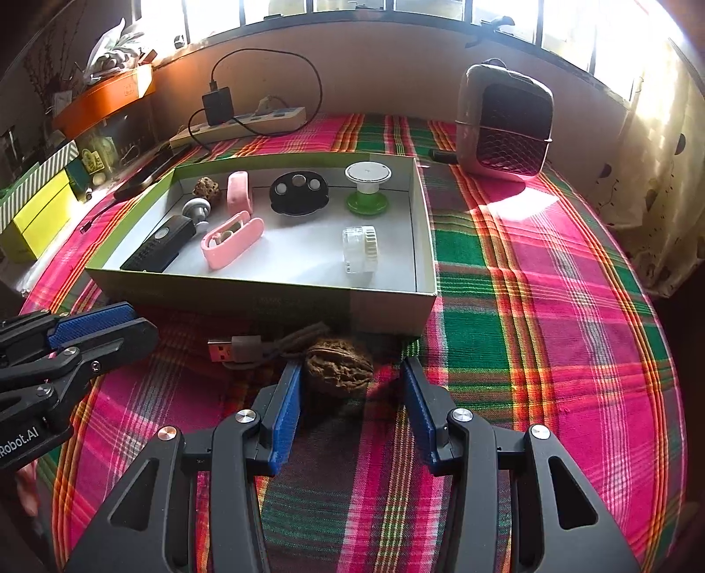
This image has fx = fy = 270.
(1) Pixel 536,419 or pixel 491,163: which one is nearer the camera?
Solution: pixel 536,419
(2) Pixel 329,274 or pixel 251,436: which one is nearer the camera?
Solution: pixel 251,436
(3) Pixel 533,298 or pixel 377,78: which one is nearer the camera?
Solution: pixel 533,298
(4) Pixel 536,419 and pixel 377,78: distance, in mm? Roughly is fine.
Solution: roughly 527 mm
(5) How far into the scene is pixel 304,276, counting from the camera, in mm? Roughly is fine.
Solution: roughly 166 mm
